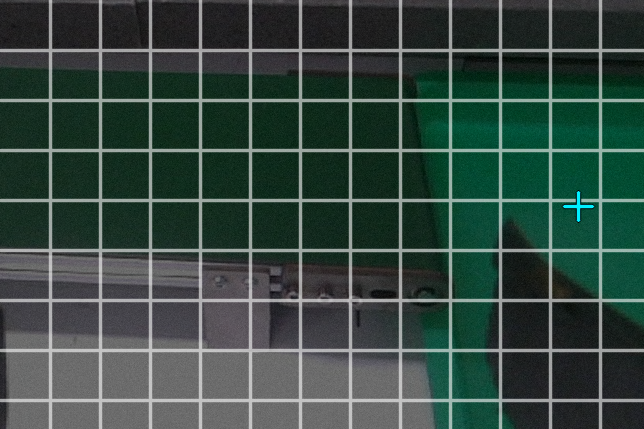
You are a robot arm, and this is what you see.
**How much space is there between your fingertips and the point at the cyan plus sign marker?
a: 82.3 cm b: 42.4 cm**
b

